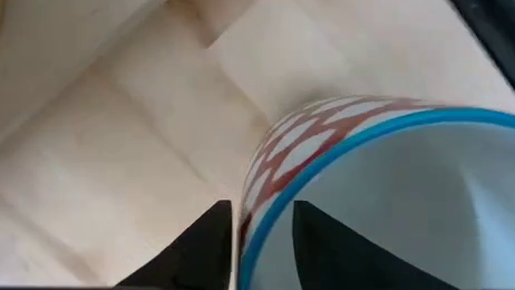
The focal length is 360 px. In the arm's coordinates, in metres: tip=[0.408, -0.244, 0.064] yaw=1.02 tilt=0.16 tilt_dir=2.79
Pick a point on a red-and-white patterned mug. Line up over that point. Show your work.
Red-and-white patterned mug: at (384, 164)
Where the gripper would land: (260, 167)
Error right in the image ≈ 0.051 m
Error up in the image ≈ 0.007 m
Image right, in the arm's axes = (cos(yaw), sin(yaw)) = (cos(1.02), sin(1.02)) = (0.523, 0.852)
Image up, in the arm's axes = (-sin(yaw), cos(yaw)) = (-0.852, 0.523)
Move = error right × image right + error up × image up = 0.051 × (0.523, 0.852) + 0.007 × (-0.852, 0.523) = (0.021, 0.047) m
Goal = tip + move = (0.408, -0.244) + (0.021, 0.047) = (0.429, -0.197) m
Length of the move = √(0.021² + 0.047²) = 0.051 m
Lined up already (within 0.02 m)? 0.051 ≥ 0.02, so no
